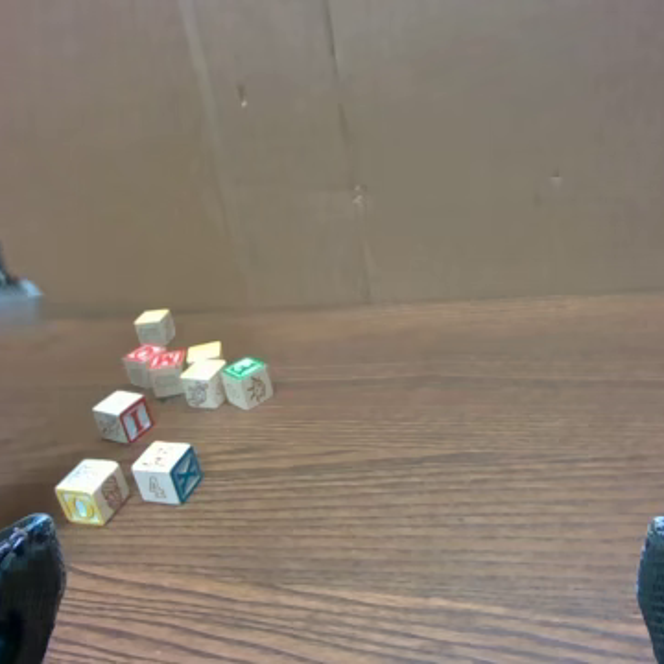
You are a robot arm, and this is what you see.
Q1. Would at least one of these be false in the camera view: 'the block at (165, 469) is left of the gripper', 'the gripper is right of the block at (165, 469)'?
A1. no

Q2. After mirroring the image top-to-bottom, is the cube at (124, 421) on the right or left side?
A2. left

Q3. Would nudging the block at (165, 469) a little to the left in the camera's view make the gap between the block at (165, 469) and the gripper larger or smaller?
A3. larger

